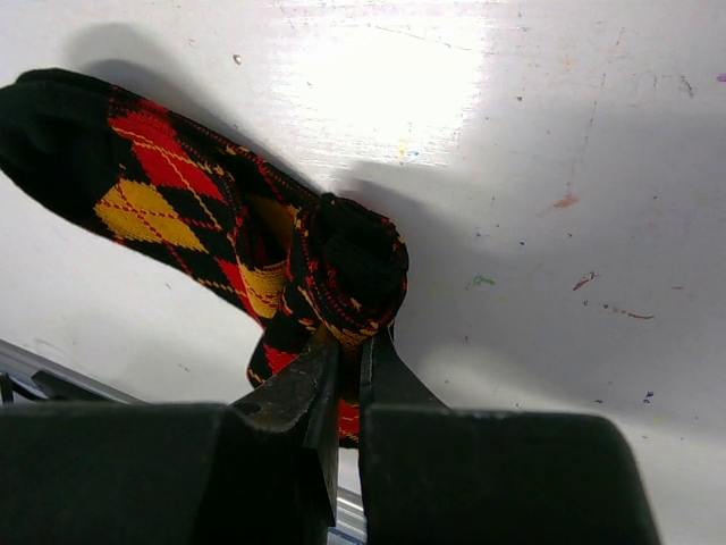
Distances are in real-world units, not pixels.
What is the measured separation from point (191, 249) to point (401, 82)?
0.116 meters

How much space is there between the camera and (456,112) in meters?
0.116

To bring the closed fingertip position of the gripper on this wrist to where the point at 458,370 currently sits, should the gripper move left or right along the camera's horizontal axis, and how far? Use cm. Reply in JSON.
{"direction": "right", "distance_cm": 4.0}

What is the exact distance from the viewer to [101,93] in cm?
14.4

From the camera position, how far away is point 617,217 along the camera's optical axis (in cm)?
11.5

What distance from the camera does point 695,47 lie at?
8.8cm

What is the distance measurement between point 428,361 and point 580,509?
0.157 metres

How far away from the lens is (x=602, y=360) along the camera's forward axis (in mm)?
147

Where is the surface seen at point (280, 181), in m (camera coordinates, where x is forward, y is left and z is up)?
(0.148, 0.030, 0.030)

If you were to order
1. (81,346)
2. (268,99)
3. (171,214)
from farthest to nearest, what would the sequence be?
(81,346) → (171,214) → (268,99)

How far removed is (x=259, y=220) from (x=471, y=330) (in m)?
0.086

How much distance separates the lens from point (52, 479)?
31mm

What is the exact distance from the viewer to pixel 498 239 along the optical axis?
13.4 centimetres

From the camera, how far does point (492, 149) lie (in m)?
0.118

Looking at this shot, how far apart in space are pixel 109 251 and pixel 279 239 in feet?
0.436

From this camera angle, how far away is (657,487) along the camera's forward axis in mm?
175

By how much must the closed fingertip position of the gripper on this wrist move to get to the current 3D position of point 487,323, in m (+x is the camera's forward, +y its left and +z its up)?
(0.009, -0.046, 0.000)

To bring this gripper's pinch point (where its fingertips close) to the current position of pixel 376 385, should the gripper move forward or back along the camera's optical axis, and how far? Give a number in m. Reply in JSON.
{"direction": "back", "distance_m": 0.062}

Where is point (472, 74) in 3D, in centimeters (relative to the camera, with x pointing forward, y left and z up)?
(10.8, -2.4, 4.8)

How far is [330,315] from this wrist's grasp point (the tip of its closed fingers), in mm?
24

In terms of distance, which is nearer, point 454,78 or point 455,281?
point 454,78

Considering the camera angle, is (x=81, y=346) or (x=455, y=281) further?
(x=81, y=346)

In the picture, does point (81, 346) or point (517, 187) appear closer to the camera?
point (517, 187)

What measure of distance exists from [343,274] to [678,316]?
9.6cm

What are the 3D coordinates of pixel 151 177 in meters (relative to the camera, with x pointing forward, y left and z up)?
(0.166, 0.083, 0.035)

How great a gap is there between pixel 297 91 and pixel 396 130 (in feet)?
0.105

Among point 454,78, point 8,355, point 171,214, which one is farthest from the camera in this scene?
point 8,355
